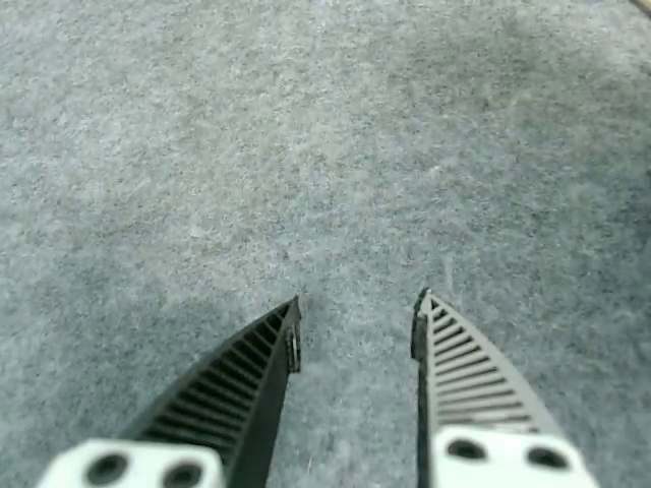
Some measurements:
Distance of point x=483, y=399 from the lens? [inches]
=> 3 in
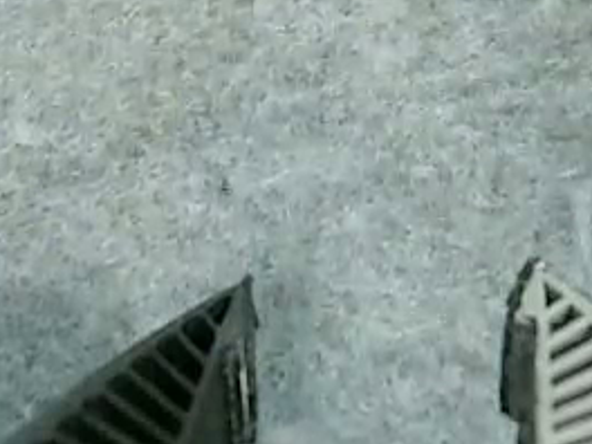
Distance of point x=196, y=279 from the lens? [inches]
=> 7 in
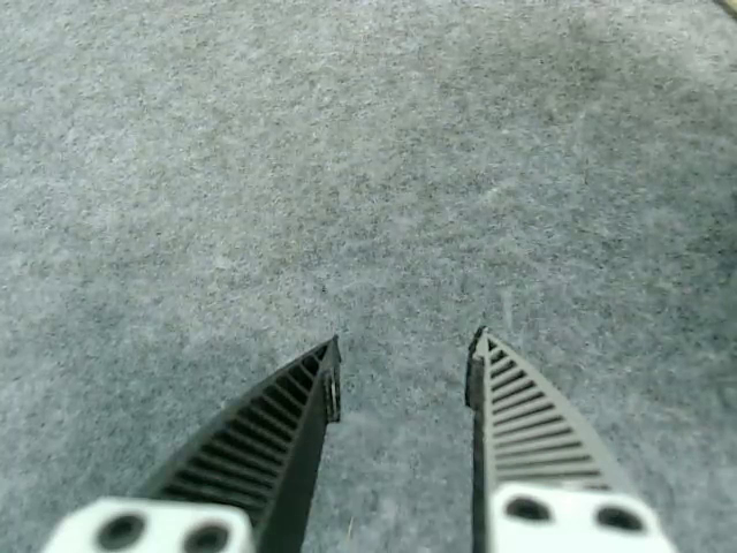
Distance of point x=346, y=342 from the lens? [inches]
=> 7 in
